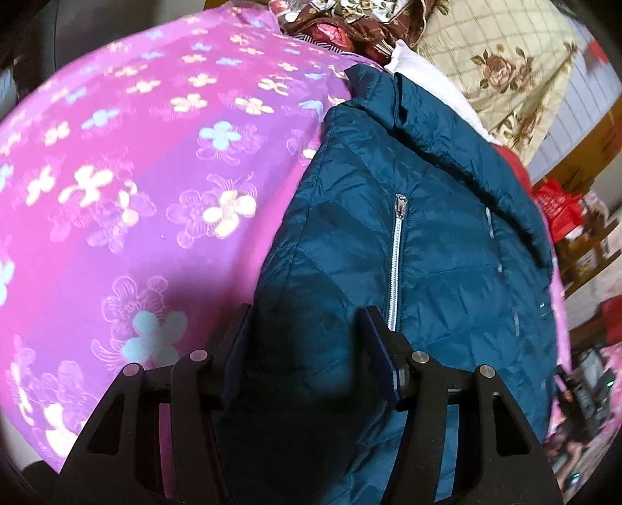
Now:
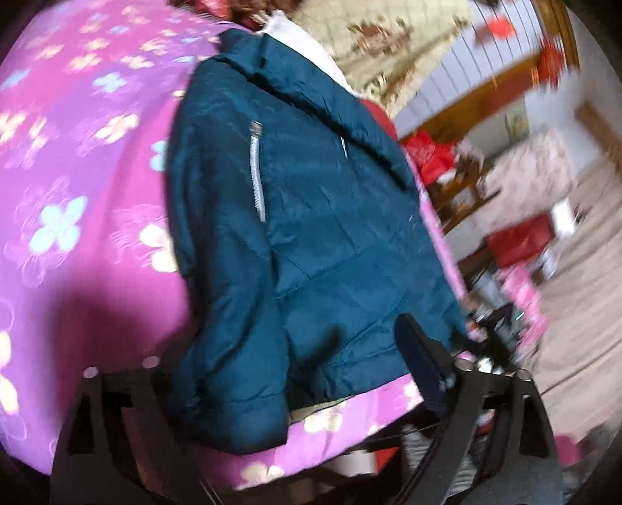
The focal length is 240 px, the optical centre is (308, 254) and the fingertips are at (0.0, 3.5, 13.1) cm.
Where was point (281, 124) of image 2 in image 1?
[429, 197]
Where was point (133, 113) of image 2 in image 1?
[251, 186]
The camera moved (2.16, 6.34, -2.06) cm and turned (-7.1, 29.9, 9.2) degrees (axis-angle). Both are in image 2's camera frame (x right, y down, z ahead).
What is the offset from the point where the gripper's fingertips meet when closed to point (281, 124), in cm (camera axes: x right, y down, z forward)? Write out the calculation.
Match in image 1: (429, 197)
Lens distortion: too large to triangulate
Depth by eye ≈ 25.7 cm
Right of the camera ≈ -3.2 cm
Down from the camera ≈ -15.6 cm
From the fingertips = (right, down, depth) − fingertips = (-3.2, -15.6, 25.7) − (0.0, 3.5, 13.1) = (-3.2, -19.1, 12.6) cm
Would the fingertips close on that exact spot? no
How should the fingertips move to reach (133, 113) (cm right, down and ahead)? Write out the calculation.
Match in image 1: (251, 186)
Lens distortion: too large to triangulate
Depth by eye ≈ 14.2 cm
Right of the camera ≈ -15.5 cm
Down from the camera ≈ -12.5 cm
From the fingertips = (right, down, depth) − fingertips = (-15.5, -12.5, 14.2) − (0.0, 3.5, 13.1) = (-15.5, -16.0, 1.1) cm
Would the fingertips close on that exact spot? no
